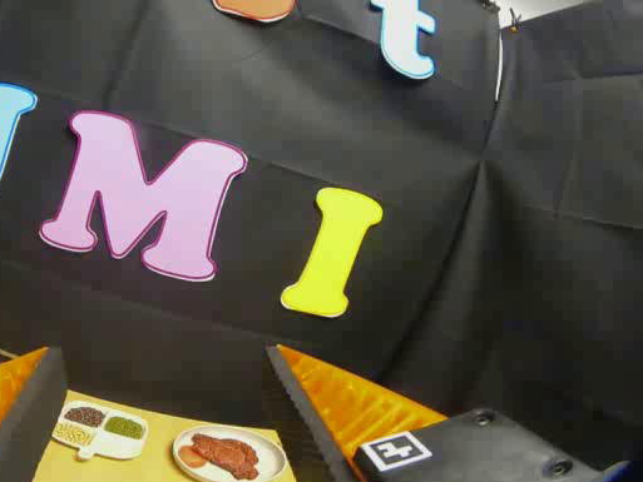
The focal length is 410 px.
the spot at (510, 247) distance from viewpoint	92.2 cm.
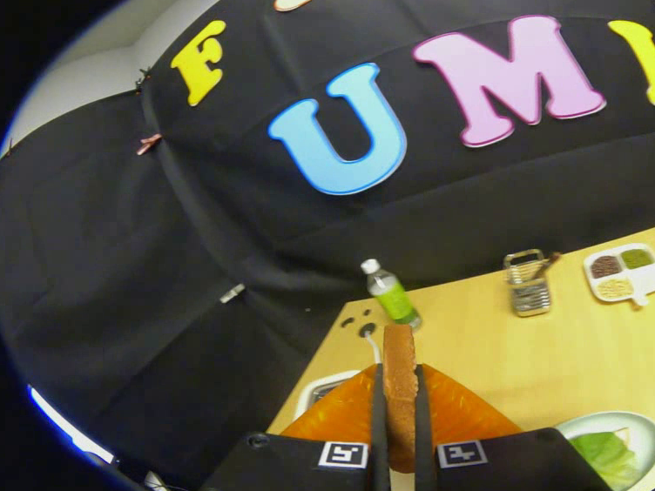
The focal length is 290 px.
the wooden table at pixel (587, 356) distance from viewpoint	25.6 cm.
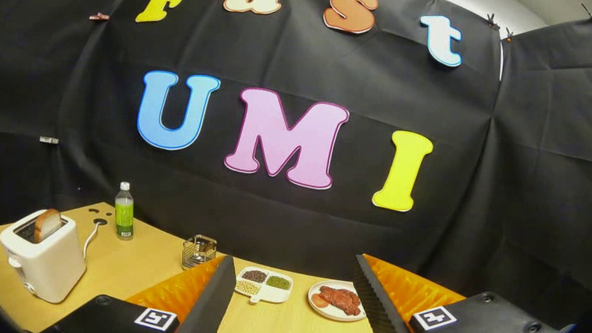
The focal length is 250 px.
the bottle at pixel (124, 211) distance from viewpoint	61.8 cm.
